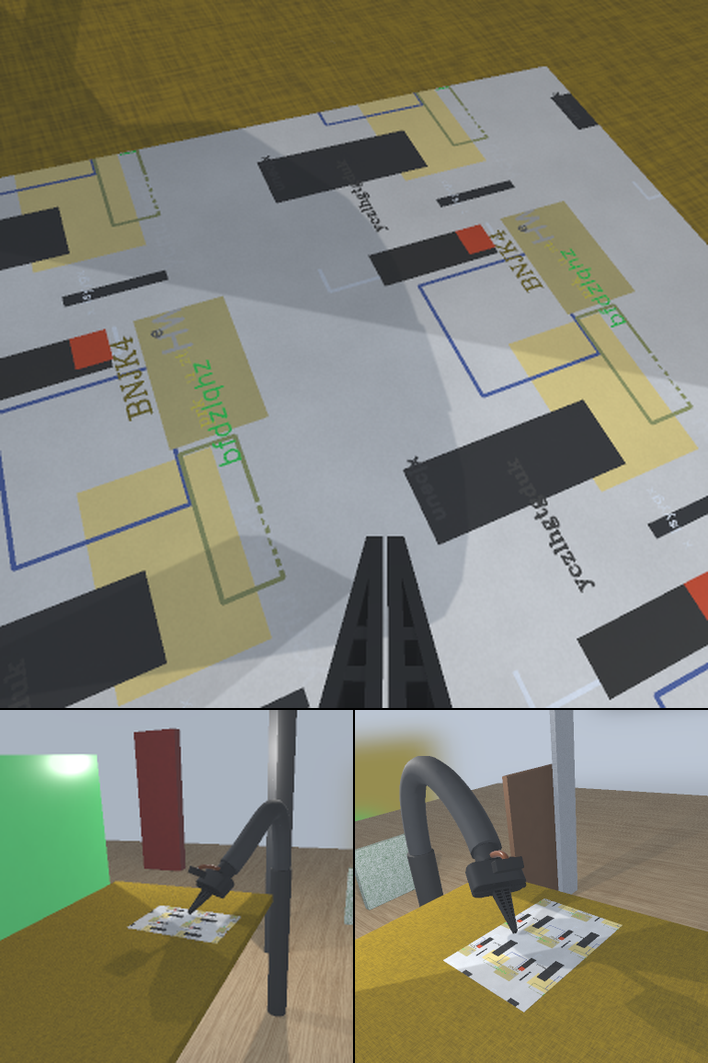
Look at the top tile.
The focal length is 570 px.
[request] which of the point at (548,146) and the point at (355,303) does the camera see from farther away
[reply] point at (548,146)
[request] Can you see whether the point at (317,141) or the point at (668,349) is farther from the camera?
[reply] point at (317,141)
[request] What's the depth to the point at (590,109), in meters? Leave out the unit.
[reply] 0.217
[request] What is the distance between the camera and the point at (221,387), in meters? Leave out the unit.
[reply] 0.147
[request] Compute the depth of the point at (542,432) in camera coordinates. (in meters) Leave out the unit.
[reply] 0.144
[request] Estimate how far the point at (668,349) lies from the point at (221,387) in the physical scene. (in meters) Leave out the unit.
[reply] 0.125
